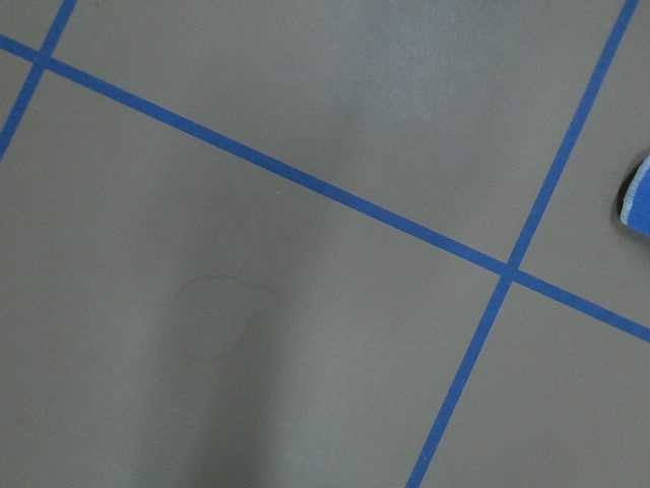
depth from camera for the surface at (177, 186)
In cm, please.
I'd estimate 36 cm.
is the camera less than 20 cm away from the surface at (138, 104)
No.
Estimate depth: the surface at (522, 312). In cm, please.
The surface at (522, 312) sits about 37 cm away.
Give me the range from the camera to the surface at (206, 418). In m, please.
About 0.36 m from the camera.
